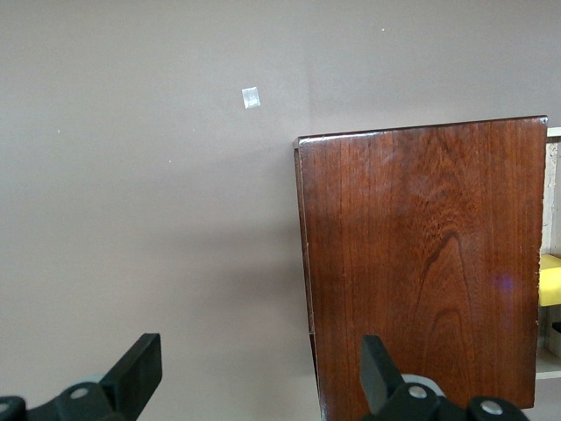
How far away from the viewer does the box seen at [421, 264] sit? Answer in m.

0.368

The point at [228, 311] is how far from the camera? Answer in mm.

598

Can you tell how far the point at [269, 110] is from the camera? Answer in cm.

54.0

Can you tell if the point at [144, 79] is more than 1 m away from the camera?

no

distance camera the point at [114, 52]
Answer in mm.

522

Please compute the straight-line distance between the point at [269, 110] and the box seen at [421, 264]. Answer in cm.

32.8

